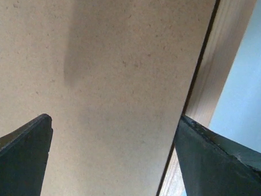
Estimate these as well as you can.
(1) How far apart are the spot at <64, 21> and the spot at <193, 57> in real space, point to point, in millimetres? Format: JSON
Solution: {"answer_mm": 79}
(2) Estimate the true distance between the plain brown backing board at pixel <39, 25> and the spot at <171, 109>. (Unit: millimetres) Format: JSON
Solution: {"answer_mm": 100}
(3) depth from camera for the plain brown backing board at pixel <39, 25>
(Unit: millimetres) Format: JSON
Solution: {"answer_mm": 156}
